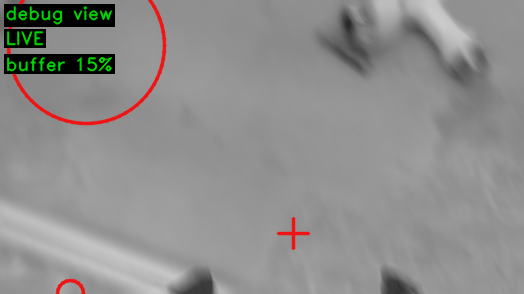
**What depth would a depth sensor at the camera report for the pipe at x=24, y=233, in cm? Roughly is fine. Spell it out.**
Twenty-four centimetres

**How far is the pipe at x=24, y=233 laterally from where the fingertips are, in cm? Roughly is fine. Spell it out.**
Left by fifteen centimetres

